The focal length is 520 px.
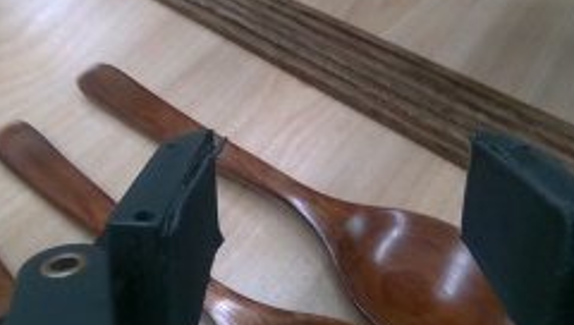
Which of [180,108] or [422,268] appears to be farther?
[180,108]

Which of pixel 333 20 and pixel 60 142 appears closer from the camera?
pixel 60 142

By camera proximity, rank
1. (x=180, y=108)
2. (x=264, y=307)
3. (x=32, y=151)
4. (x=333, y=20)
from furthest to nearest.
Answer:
1. (x=333, y=20)
2. (x=180, y=108)
3. (x=32, y=151)
4. (x=264, y=307)

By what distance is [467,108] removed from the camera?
0.649 feet

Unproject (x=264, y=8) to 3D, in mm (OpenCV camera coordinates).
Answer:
(-10, -70, 233)

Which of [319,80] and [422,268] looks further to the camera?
[319,80]

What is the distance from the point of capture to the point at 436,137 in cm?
19.0

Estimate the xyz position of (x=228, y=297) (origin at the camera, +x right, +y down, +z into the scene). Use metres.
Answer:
(-0.016, 0.038, 0.147)

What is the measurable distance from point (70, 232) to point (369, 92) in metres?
0.119

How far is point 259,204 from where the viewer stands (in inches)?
6.95

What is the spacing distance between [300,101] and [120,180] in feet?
0.243

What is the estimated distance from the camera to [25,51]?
0.217 meters

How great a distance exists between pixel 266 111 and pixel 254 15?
0.175 feet

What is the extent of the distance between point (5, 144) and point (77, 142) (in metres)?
0.023

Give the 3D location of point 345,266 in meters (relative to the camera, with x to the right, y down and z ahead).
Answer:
(0.017, 0.030, 0.153)

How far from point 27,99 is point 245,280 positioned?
0.377 feet

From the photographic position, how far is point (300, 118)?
0.200 m

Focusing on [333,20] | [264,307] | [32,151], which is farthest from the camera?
[333,20]

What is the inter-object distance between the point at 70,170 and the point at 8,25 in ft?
0.312

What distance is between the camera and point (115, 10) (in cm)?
23.5

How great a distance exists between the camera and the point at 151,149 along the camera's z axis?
18.9cm

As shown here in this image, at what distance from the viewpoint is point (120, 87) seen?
197 mm

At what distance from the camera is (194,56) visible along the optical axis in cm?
21.9
